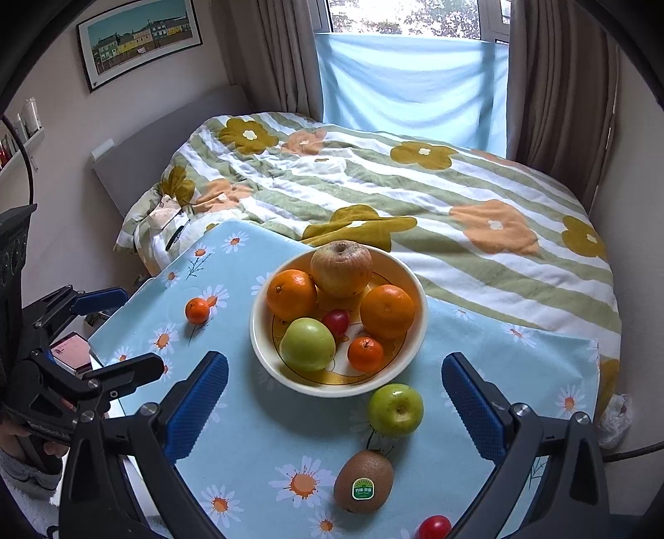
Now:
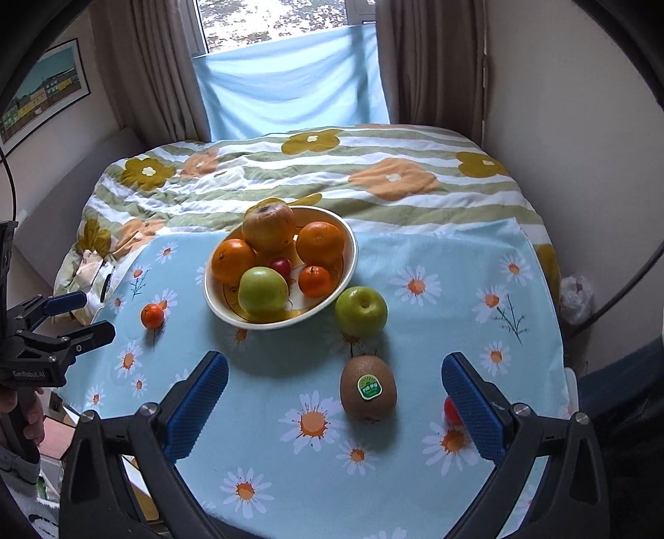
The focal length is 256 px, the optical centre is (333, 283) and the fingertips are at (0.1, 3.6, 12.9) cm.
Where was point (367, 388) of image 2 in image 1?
[360, 490]
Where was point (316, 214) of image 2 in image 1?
[396, 269]
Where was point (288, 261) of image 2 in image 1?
[348, 316]
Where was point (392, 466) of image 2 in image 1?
out of view
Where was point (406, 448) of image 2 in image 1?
out of view
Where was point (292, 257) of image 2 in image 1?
[354, 310]
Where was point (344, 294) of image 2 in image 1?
[386, 389]
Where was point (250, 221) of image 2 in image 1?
[320, 260]
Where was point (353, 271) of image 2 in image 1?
[410, 359]
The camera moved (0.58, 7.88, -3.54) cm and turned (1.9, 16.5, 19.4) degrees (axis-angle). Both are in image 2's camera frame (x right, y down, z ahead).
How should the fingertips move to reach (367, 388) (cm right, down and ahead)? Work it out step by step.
In image 1: (360, 490)
Lens distortion: too large to triangulate
Estimated depth ≈ 19.5 cm
Right of the camera ≈ 2.8 cm
Down from the camera ≈ 8.6 cm
From the fingertips = (right, down, depth) - fingertips = (2.8, 8.6, 19.5) - (0.1, 3.6, 12.9) = (2.7, 5.0, 6.6) cm
Would closing now pinch that exact spot? no
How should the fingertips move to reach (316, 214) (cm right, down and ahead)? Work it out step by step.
In image 1: (396, 269)
Lens distortion: small
With the camera's turn undone = (396, 269) rotated by (-1.9, -16.5, -19.4) degrees = (316, 270)
Disparity in y = 270 - 214 = 56 px
Pixels from centre = 270 - 283 = -13 px
Depth = (focal length × move down - pixels from centre × move ahead) / disparity = (256 × 7.88 - (-13) × (-3.54)) / 56 = (2017.28 - 46.02) / 56 = 1971.26 / 56 = 35.2 cm
Right of the camera ≈ -2.4 cm
Down from the camera ≈ -9.8 cm
From the fingertips = (right, down, depth) - fingertips = (-2.4, -9.8, 35.2) - (0.1, 3.6, 12.9) = (-2.5, -13.4, 22.3) cm
Would closing now pinch that exact spot? no
